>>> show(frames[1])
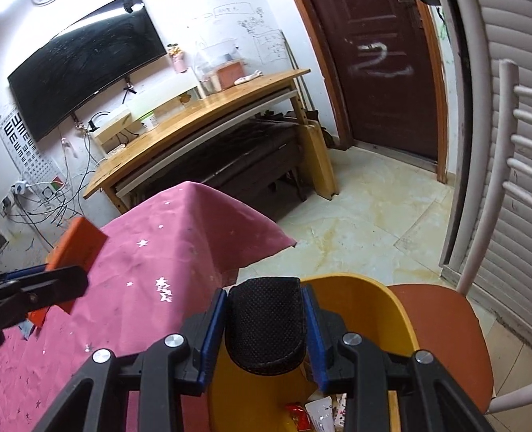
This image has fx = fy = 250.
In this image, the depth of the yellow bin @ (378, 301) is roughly 246 millimetres.
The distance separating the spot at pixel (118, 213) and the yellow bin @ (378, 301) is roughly 1640 millimetres.
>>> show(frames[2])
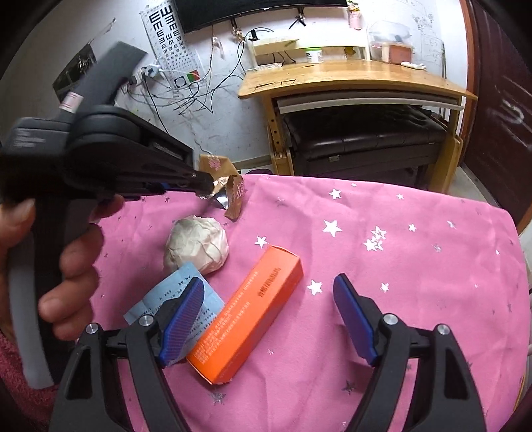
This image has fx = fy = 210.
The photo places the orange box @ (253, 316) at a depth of 103 millimetres.
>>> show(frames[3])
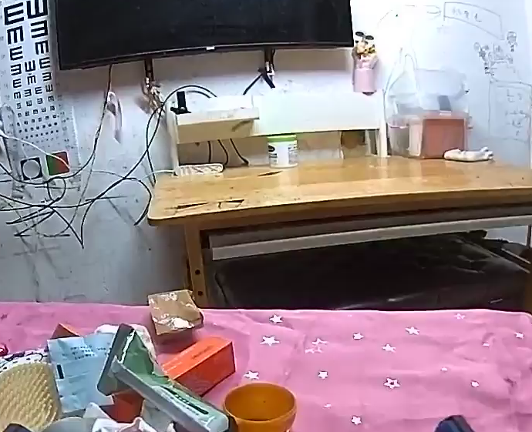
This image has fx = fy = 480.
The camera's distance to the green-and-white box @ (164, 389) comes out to 229 millimetres.
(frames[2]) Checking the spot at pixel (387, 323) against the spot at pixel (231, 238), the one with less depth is the spot at pixel (387, 323).
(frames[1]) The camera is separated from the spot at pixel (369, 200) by 1287 millimetres.
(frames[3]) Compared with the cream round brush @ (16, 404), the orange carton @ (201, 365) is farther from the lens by 56 millimetres.
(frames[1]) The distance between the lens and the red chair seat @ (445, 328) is 321 millimetres.
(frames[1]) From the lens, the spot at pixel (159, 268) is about 208 millimetres away.
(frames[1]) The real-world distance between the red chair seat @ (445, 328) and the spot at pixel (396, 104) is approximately 1397 millimetres.
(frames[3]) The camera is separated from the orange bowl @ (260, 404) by 260 millimetres.
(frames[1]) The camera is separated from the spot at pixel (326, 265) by 1069 millimetres.
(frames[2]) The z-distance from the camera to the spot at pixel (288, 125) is 899 millimetres.
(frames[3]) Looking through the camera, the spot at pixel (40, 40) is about 1384 millimetres away.
